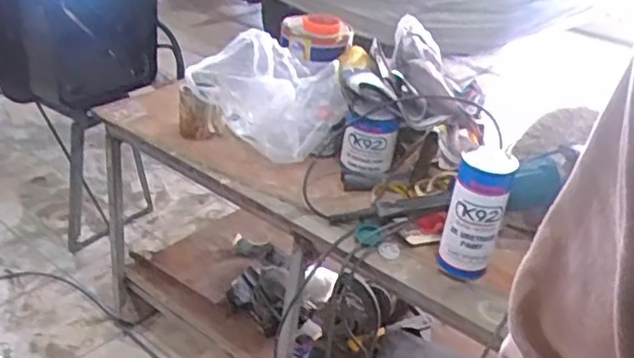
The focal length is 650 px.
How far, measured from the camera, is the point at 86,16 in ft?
5.782

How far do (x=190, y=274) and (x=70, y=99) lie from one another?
1.997 ft

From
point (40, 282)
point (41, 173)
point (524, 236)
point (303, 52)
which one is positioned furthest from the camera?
point (41, 173)

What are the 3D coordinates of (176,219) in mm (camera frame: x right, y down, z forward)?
(-474, 138, 2187)

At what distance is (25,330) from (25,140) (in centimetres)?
122.6

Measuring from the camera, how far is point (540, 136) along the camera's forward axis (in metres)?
1.172

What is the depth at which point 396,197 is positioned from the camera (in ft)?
3.978

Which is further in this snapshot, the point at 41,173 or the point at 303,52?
the point at 41,173

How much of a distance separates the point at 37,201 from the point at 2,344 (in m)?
0.739

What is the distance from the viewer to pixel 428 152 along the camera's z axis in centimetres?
125.1

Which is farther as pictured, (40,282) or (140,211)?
(140,211)

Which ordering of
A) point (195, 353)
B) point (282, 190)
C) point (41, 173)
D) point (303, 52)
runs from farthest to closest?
point (41, 173) → point (195, 353) → point (303, 52) → point (282, 190)

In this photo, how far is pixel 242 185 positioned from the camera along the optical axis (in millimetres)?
1237

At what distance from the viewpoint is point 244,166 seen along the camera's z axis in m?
1.287

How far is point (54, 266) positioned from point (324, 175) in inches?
42.15

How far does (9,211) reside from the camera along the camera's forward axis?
220.9 centimetres

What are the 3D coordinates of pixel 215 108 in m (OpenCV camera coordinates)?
(-0.209, -0.144, 1.337)

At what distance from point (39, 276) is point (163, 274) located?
0.468 m

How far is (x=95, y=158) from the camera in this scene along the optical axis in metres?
2.492

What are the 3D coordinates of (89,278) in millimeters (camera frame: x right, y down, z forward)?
(-672, 294, 1918)

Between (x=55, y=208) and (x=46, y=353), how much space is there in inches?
28.33

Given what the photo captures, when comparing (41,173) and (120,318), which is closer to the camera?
(120,318)

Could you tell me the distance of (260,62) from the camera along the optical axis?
132.8 centimetres
